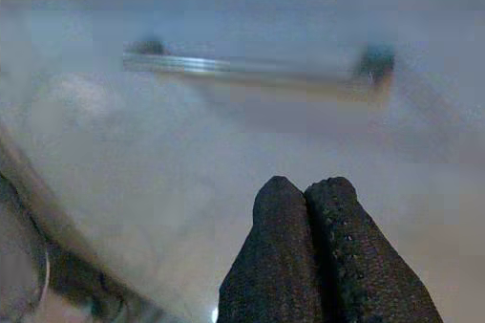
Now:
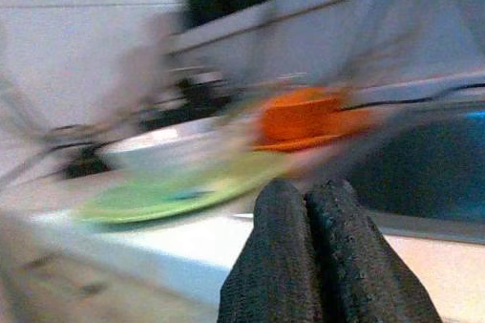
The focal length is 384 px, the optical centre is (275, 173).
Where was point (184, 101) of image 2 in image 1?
out of view
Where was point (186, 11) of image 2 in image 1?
out of view
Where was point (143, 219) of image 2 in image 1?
out of view
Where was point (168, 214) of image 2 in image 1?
out of view
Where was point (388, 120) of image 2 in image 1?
out of view
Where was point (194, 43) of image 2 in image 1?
out of view
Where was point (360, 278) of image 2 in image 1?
on the gripper
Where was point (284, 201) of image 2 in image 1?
on the gripper
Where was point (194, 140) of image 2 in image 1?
out of view
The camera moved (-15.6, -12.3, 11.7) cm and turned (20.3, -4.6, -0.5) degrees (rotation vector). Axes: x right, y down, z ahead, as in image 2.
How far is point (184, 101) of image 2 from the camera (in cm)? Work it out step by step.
In image 1: out of view, so can't triangulate
Depth by eye ≈ 82.9 cm
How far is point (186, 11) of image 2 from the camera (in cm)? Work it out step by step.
In image 1: out of view, so can't triangulate
Depth by eye ≈ 93.9 cm
